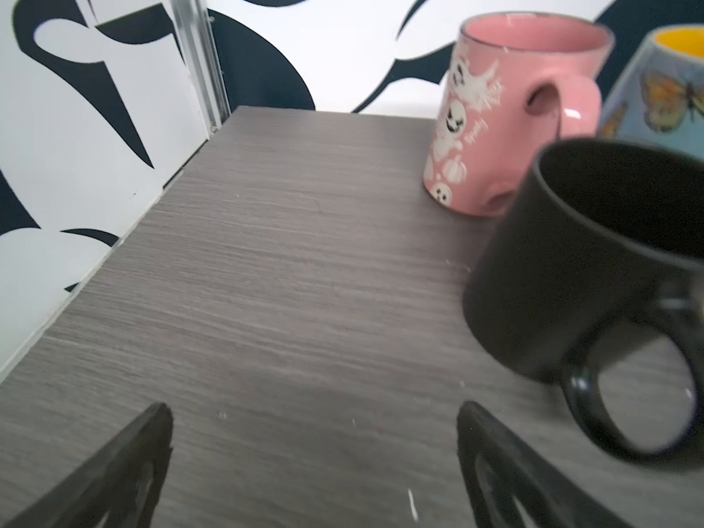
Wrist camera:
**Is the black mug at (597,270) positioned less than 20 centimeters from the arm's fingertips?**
yes

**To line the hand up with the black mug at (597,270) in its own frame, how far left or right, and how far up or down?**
right: 11.1 centimeters, then up: 3.2 centimeters

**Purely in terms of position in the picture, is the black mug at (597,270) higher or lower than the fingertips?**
higher

